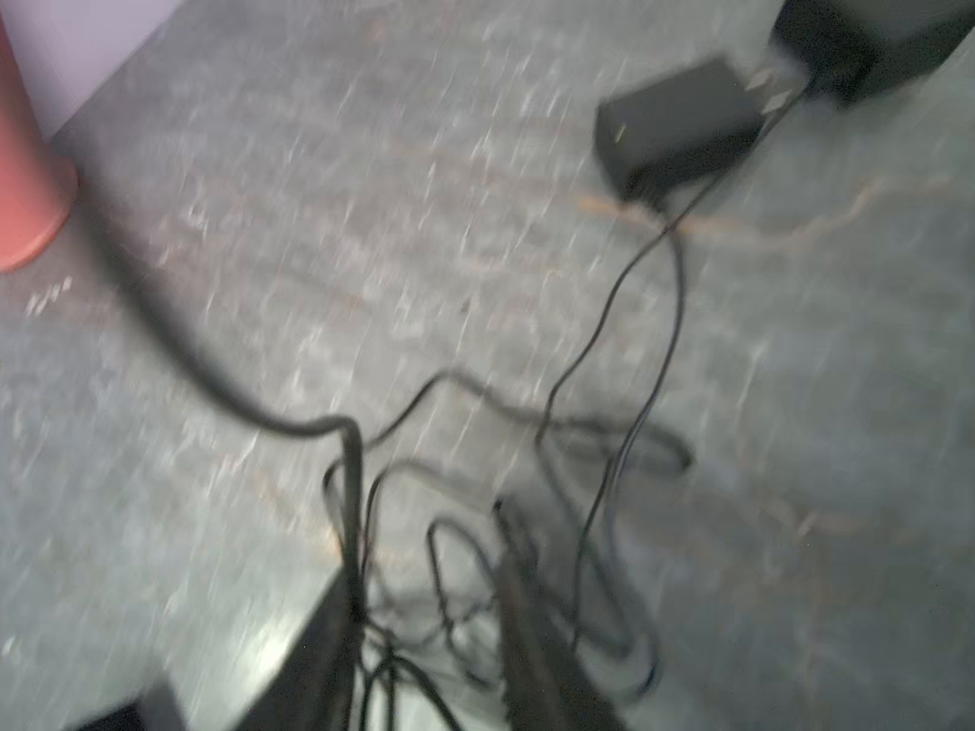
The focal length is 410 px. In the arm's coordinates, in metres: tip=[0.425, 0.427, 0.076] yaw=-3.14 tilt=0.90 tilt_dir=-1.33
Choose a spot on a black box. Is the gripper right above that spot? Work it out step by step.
Black box: pixel (675, 130)
Going straight down, the gripper lands at: (469, 569)
Error right in the picture: about 0.089 m
Error up in the picture: about 0.140 m
Picture right, in the arm's axes = (cos(yaw), sin(yaw)) = (cos(-3.14), sin(-3.14)) = (-1.000, -0.002)
Picture up, in the arm's axes = (-sin(yaw), cos(yaw)) = (0.002, -1.000)
Move = error right * picture right + error up * picture up = 0.089 * (-1.000, -0.002) + 0.140 * (0.002, -1.000) = (-0.089, -0.140) m
Goal = tip + move = (0.425, 0.427) + (-0.089, -0.140) = (0.336, 0.287) m
Length of the move = sqrt((-0.089)^2 + (-0.140)^2) = 0.166 m
Lined up (within 0.02 m)? 0.166 >= 0.02, so no
